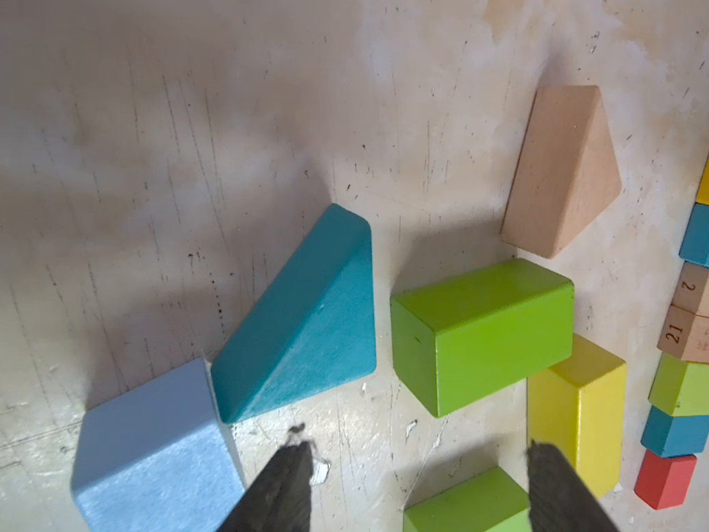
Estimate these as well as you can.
Measured point to point, the light green block at (481, 328) and the yellow rectangular wooden block at (577, 391) are 65 mm apart.
A ruler laid along the light green block at (481, 328) would read about 67 mm.
